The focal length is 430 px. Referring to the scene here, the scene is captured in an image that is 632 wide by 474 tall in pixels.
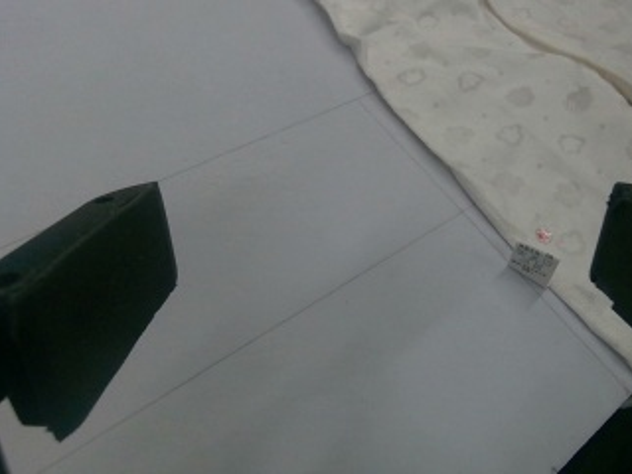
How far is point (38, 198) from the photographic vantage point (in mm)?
206

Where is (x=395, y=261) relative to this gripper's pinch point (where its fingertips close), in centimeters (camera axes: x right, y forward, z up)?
(2.3, 8.9, -1.6)

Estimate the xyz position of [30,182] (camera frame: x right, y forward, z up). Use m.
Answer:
(-0.132, 0.210, 0.025)

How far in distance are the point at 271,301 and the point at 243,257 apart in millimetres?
24

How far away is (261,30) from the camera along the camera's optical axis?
0.909 feet

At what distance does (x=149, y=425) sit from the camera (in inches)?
6.22

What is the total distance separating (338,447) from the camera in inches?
6.13

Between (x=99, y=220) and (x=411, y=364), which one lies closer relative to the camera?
(x=99, y=220)

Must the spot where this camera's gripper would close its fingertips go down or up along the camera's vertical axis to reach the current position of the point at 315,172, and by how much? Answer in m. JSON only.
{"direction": "up", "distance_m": 0.028}

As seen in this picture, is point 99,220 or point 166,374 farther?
point 166,374

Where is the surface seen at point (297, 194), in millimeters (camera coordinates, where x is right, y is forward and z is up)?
(-9, 213, 21)

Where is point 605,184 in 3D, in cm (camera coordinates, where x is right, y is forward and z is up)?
(15.8, 22.0, 2.9)

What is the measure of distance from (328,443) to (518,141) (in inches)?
7.33

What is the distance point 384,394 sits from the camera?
16.6 centimetres

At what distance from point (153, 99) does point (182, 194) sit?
0.068 meters

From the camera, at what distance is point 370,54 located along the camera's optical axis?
26.3 centimetres

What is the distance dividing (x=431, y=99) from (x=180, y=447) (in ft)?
0.695

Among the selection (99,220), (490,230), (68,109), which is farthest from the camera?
(68,109)

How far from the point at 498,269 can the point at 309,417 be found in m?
0.109

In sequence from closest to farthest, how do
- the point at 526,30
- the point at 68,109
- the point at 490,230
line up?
the point at 490,230
the point at 68,109
the point at 526,30

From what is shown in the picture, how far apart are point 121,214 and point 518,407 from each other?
161 millimetres

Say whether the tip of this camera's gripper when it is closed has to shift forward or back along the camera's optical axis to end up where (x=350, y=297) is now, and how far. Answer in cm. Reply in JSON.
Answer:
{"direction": "forward", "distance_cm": 7.9}

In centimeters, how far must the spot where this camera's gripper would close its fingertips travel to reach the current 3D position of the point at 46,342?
7.1

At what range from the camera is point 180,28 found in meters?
0.273

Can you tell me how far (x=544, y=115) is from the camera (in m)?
0.243

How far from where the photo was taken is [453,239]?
0.666 ft

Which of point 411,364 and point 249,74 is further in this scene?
point 249,74
